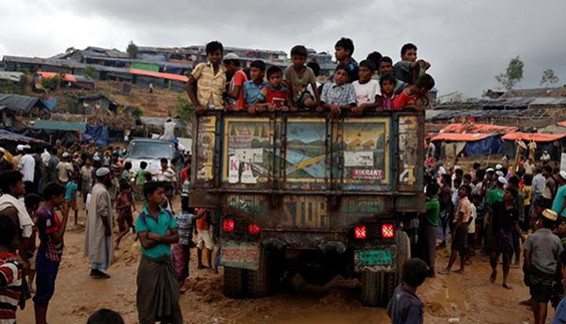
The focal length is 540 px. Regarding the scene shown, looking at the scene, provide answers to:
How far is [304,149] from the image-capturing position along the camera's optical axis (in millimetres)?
6351

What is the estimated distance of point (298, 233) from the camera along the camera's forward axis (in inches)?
245

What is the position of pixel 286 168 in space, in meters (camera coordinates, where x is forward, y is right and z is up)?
(6.35, 0.04, -0.07)

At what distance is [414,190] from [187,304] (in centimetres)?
316

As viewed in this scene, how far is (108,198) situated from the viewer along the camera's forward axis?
7.75 meters

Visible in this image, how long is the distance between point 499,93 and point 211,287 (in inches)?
1746

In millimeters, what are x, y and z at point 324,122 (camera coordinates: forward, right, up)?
(6308, 480, 455)

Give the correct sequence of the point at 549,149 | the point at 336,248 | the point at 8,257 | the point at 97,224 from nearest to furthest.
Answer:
the point at 8,257
the point at 336,248
the point at 97,224
the point at 549,149

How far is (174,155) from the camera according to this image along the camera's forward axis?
1910cm

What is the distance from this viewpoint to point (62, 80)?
55192 millimetres

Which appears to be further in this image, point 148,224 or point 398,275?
point 398,275

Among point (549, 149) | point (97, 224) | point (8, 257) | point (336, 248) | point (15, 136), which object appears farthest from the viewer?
point (549, 149)

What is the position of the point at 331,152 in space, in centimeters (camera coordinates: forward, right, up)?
(628, 56, 10)

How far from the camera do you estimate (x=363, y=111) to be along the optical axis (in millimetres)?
6173

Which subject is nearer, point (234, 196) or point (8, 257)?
point (8, 257)

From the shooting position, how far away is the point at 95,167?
14.7 m

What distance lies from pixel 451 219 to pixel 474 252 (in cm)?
92

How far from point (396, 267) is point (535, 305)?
1637mm

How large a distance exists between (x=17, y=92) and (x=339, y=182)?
49686 millimetres

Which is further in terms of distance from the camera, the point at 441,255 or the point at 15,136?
the point at 15,136

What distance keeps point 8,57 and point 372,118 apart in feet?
219

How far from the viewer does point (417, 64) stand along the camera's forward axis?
25.4 ft

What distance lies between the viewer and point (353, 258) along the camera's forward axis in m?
6.57
